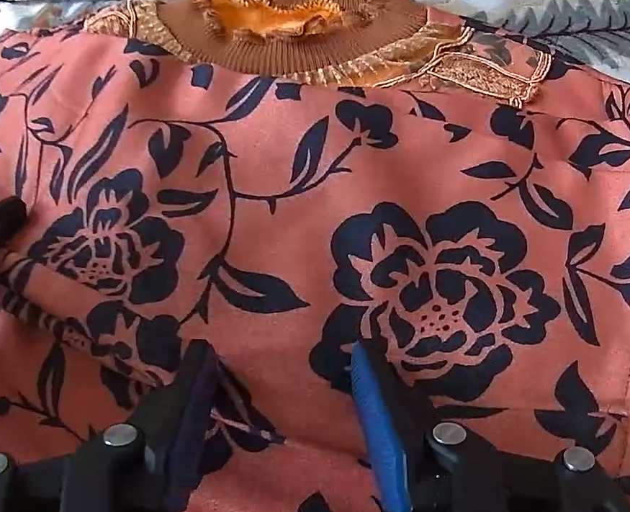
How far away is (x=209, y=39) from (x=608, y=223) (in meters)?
0.212

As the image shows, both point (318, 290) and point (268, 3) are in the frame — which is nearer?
point (318, 290)

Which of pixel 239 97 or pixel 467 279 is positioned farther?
pixel 239 97

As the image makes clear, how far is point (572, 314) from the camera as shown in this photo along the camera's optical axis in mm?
127

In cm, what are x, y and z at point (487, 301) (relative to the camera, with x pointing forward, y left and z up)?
(13.3, -5.5, -1.5)

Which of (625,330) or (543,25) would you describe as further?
(543,25)

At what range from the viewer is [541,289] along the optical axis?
0.132 metres

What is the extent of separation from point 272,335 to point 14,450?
11.0cm

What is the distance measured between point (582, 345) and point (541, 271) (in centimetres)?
2.9

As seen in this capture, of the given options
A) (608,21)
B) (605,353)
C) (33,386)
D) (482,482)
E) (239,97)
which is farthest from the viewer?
(608,21)

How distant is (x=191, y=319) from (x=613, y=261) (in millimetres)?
147

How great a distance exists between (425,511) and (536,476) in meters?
0.025

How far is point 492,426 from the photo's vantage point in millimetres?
117

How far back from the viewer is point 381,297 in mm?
138

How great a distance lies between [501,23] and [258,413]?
235 mm

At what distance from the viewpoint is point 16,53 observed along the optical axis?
0.774ft

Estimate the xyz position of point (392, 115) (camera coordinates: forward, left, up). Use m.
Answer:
(0.169, -0.031, 0.056)

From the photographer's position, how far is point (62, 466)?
69 millimetres

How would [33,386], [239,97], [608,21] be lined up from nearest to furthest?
[33,386] < [239,97] < [608,21]

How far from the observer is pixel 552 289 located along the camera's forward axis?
0.132 m

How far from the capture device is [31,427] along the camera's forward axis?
0.432 ft

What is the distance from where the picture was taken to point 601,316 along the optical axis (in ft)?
0.406

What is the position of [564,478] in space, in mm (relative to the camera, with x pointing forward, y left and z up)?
(68, -49, -43)
